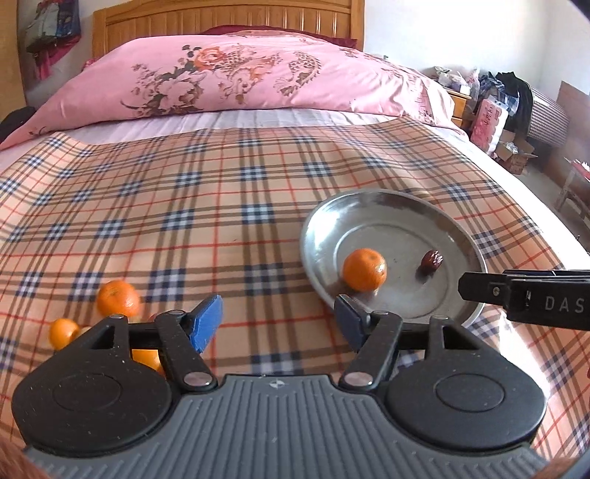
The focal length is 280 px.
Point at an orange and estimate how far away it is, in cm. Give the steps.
Location: (365, 266)
Edge pixels: (364, 248), (364, 291)
Size in the image = 291 − 248 = 43 px
True size ≈ 4.0 cm
Depth = focal length × true size / size in the image = 280 × 4.0 / 43 = 26.0 cm
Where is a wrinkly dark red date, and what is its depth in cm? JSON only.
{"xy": [431, 263], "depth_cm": 26.4}
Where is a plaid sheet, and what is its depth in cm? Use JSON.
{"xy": [185, 217], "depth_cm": 32.7}
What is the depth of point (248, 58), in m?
0.687
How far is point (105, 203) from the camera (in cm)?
35.8
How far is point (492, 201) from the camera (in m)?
0.334
